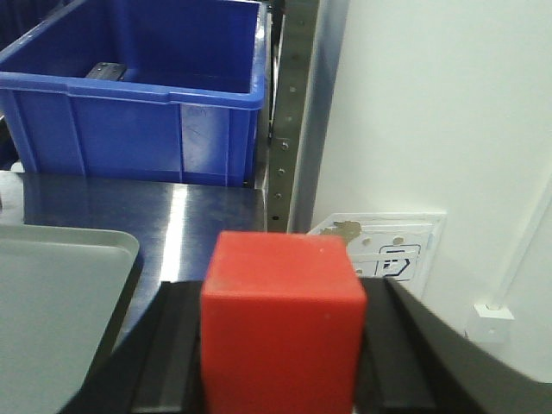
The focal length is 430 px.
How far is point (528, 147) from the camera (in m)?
0.834
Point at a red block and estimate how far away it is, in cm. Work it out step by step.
Position in the image: (285, 299)
Endpoints: (201, 323), (362, 323)
Size in the image = 362 - 201 = 161 px
Physical size: about 3.3 cm
Distance = focal length * physical size / size in the image = 430 * 3.3 / 161 = 8.8 cm
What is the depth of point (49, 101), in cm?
54.4
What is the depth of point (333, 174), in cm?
84.5
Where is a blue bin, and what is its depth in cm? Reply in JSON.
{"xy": [177, 122], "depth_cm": 56.2}
